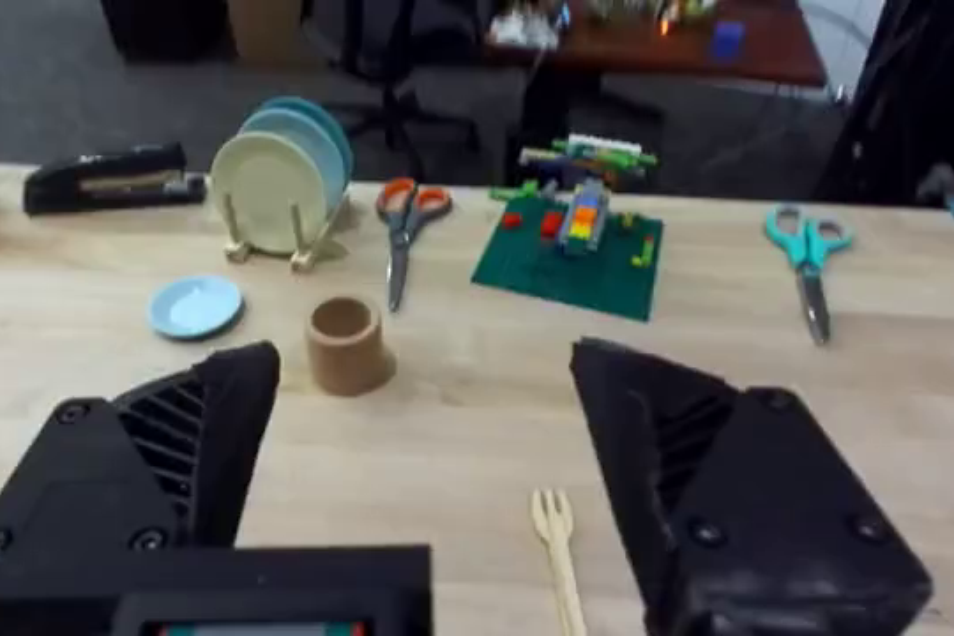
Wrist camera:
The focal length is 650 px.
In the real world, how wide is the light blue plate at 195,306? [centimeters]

8.0 centimeters

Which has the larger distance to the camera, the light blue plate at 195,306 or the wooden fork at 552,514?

the light blue plate

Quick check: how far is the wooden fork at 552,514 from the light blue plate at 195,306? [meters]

0.348 meters

